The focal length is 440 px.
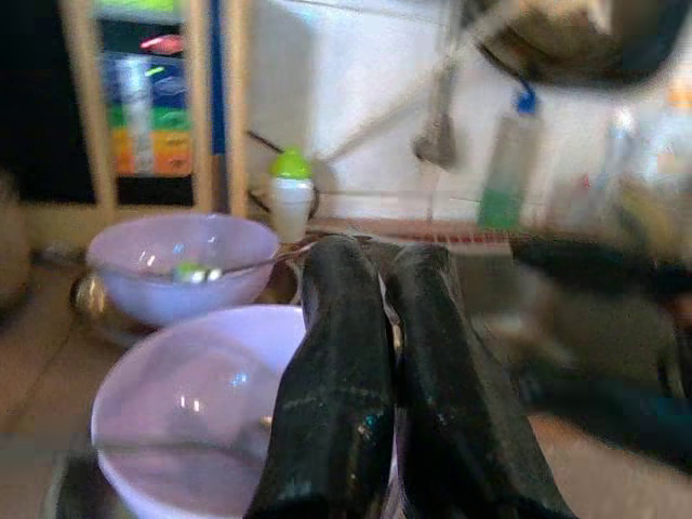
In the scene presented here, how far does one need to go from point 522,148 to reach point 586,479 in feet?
1.532

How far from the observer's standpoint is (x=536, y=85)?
0.615 m

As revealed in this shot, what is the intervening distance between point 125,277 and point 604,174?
2.044ft

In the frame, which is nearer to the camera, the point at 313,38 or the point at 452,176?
the point at 313,38

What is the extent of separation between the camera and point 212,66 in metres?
0.375

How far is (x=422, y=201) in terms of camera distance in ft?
2.169

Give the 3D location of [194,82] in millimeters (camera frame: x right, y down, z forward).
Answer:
(-135, -153, 376)

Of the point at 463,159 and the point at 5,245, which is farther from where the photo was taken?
the point at 463,159

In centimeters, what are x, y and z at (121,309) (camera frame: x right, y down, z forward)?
(-16.3, 3.6, 31.1)

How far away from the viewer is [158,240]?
37.9cm

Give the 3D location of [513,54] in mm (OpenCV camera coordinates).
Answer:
(213, -268, 568)

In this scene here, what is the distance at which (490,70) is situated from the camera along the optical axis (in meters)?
0.606

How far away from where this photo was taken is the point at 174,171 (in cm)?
40.0

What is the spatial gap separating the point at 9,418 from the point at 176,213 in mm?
214

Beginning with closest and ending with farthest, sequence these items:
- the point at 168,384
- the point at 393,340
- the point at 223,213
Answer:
the point at 393,340 < the point at 168,384 < the point at 223,213

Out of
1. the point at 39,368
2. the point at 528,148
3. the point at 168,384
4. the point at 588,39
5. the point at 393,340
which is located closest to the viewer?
the point at 393,340

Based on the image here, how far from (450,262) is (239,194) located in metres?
0.372

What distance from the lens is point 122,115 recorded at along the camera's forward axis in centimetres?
37.1

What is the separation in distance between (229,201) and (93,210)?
121 mm

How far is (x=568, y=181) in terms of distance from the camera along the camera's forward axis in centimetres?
65.3

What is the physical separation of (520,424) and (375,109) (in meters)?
0.575

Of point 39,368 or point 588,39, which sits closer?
point 39,368

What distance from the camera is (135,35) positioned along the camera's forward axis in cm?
35.1
